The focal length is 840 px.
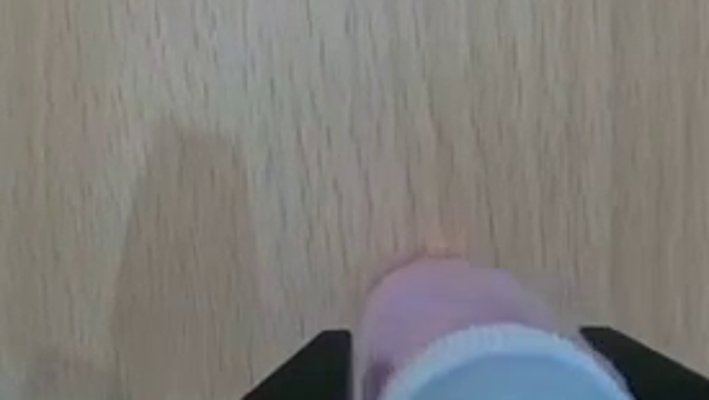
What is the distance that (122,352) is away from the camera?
134mm

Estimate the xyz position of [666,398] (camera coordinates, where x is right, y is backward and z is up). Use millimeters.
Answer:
(32, -82, -20)

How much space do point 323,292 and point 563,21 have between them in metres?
0.058

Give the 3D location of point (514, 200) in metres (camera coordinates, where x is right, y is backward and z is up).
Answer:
(0.026, -0.134, 0.000)

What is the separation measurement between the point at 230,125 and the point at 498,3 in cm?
4.6

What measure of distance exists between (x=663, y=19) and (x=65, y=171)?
9.8 centimetres

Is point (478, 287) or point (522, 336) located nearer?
point (522, 336)

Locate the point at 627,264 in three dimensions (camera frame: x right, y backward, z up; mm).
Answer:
(45, -135, -11)

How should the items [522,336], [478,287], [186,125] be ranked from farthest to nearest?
1. [186,125]
2. [478,287]
3. [522,336]

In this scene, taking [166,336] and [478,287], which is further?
[166,336]

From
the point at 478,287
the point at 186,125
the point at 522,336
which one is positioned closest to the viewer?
the point at 522,336

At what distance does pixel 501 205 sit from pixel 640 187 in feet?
0.076

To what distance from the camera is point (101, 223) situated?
0.133 meters

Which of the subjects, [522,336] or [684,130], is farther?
[684,130]

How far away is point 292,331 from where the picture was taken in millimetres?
135

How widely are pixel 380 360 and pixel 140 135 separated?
0.062m

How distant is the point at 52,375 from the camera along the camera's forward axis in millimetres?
134

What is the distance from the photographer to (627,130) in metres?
0.133

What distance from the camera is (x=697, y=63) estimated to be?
5.21 inches

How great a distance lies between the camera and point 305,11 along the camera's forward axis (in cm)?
13.0

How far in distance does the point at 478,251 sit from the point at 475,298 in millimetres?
39

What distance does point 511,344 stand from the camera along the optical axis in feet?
0.236

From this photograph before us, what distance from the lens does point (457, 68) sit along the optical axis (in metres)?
0.132
